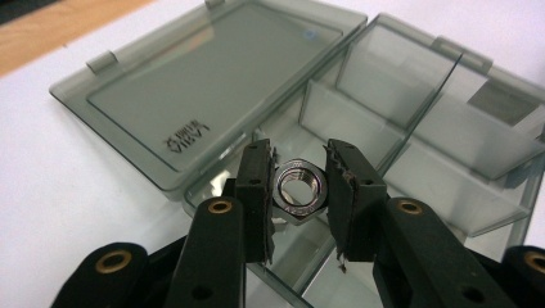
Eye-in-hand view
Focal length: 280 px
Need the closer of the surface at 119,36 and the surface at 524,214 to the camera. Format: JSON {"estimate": "surface at 524,214"}
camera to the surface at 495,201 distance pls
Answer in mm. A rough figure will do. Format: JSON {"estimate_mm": 136}
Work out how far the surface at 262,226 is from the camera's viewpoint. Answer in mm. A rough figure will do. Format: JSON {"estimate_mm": 79}
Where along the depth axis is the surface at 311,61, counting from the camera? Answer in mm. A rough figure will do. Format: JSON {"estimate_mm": 228}
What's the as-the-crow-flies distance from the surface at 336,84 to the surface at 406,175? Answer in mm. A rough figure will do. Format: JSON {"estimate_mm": 90}
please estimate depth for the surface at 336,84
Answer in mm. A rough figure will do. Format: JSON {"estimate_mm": 215}
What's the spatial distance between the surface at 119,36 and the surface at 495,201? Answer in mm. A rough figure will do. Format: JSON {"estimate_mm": 289}
